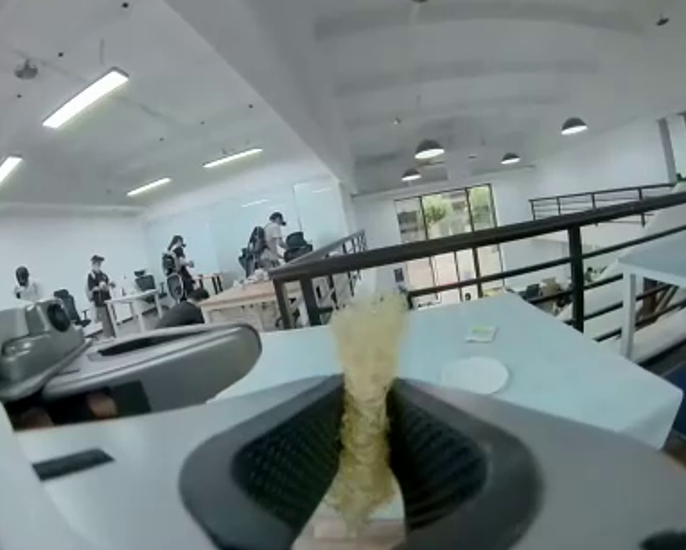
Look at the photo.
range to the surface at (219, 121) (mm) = 4257
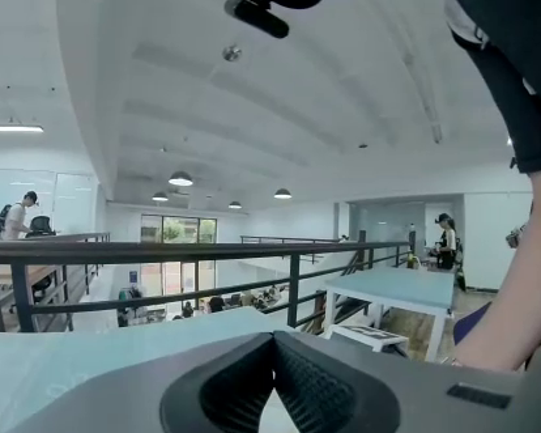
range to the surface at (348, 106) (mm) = 3602
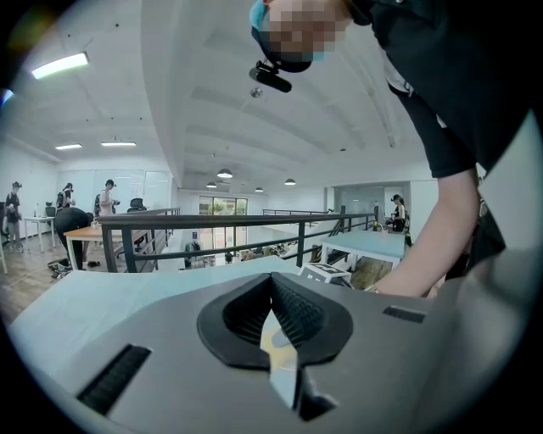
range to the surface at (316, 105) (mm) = 2435
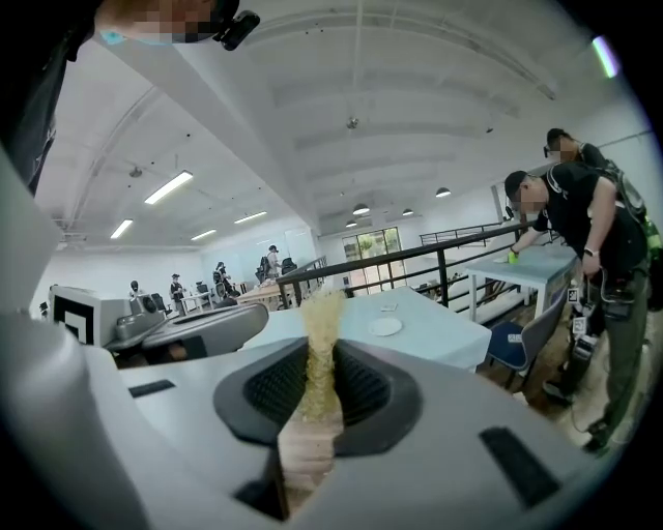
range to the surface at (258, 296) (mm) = 2264
